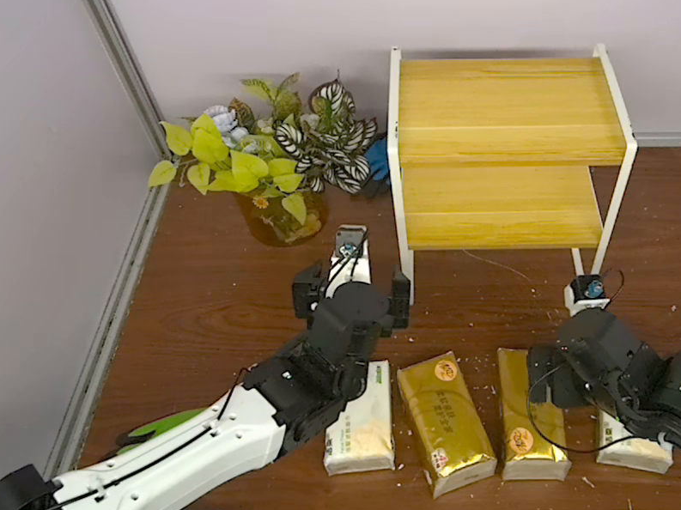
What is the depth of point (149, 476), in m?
0.474
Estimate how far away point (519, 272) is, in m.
1.043
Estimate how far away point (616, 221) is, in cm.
83.7
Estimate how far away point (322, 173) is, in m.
0.880
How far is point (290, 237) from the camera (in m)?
1.076
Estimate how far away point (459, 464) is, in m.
0.773
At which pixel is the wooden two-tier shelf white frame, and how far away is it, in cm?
(498, 155), 76.4 cm
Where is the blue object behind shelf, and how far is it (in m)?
(380, 169), 1.154 m
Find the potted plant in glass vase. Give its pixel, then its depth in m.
(282, 147), 0.850 m
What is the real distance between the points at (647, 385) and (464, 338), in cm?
40.7
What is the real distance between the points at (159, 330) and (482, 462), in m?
0.546
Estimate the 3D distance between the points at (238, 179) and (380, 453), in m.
0.426
